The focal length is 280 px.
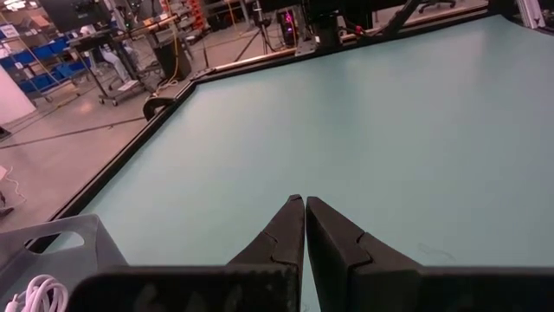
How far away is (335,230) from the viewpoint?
75 millimetres

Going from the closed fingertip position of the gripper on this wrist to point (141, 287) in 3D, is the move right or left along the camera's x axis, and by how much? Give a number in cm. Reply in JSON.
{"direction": "left", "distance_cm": 2.7}

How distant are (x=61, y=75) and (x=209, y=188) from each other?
18.312 ft

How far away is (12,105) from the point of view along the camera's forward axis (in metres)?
4.36

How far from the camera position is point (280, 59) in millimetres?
725

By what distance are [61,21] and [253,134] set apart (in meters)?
4.39

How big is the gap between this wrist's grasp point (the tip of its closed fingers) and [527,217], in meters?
0.20

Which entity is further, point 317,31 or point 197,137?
point 317,31

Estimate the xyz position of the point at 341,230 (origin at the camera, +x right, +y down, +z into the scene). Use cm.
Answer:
(1.7, 1.9, 7.6)

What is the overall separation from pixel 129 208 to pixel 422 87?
1.537 feet

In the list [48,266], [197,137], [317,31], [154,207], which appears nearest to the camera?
[48,266]

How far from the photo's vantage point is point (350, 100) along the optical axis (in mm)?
465

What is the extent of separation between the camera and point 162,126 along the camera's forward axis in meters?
0.60

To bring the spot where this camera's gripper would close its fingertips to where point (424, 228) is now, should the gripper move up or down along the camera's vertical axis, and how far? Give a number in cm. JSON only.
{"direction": "down", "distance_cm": 3.7}

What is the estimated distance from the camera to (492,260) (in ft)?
0.61

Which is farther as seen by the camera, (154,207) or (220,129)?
(220,129)

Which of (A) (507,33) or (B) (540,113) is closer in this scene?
(B) (540,113)

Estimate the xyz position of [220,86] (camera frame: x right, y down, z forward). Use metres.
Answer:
(-0.152, -0.187, 0.721)

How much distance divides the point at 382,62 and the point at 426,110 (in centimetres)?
22.1

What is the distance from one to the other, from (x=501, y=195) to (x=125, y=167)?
0.52m

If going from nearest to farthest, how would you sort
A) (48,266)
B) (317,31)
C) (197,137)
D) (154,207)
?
(48,266)
(154,207)
(197,137)
(317,31)

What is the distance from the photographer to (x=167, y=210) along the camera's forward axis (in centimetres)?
35.2

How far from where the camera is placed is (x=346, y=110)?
1.452 feet

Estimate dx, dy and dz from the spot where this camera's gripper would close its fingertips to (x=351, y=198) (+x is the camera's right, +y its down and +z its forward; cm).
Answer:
(6.2, 2.1, 17.1)

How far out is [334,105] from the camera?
46.7cm

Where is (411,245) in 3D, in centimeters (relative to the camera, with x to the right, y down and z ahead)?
(10.3, 6.7, 21.7)

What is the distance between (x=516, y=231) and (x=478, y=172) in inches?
2.94
